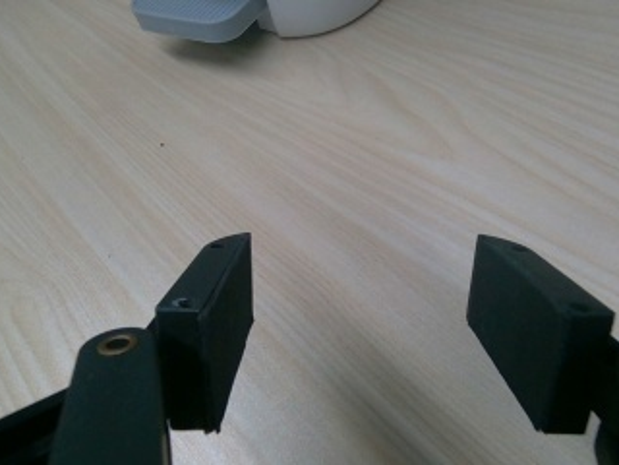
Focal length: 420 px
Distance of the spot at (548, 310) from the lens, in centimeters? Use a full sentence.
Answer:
Relative to the camera, the spot at (548, 310) sits at a depth of 6.8 centimetres.
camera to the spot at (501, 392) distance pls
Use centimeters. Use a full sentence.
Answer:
In camera coordinates, the spot at (501, 392) has a depth of 12.5 centimetres.
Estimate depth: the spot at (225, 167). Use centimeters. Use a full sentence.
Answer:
The depth of the spot at (225, 167) is 19.2 centimetres.
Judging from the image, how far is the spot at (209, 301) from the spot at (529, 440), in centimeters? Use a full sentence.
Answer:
Between the spot at (209, 301) and the spot at (529, 440), the distance is 10.4 centimetres.
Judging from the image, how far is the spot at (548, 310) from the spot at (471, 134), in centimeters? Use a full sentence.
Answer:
The segment joining the spot at (548, 310) and the spot at (471, 134) has a length of 12.7 centimetres.
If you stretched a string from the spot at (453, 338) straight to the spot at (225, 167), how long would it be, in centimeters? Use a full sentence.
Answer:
The 3D distance between the spot at (453, 338) and the spot at (225, 167) comes to 12.0 centimetres.
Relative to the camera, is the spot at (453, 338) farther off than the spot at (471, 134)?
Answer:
No
